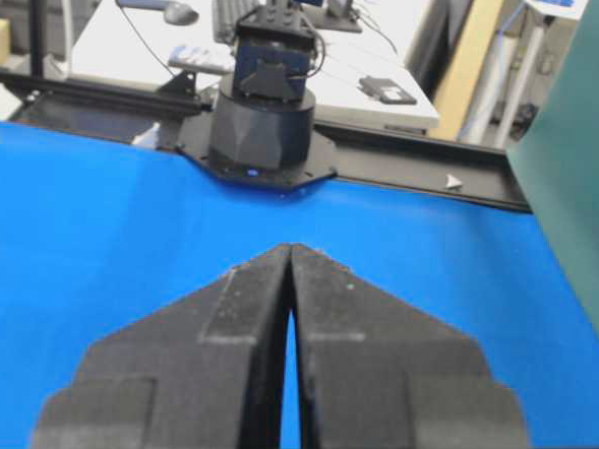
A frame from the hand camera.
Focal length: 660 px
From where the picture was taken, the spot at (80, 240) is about 62.7 cm away.
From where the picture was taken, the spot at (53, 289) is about 56.0 cm away.
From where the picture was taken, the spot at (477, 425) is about 7.8 cm away.
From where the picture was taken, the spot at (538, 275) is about 73.3 cm away.
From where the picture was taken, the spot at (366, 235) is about 73.7 cm away.
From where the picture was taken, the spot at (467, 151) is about 95.6 cm away.
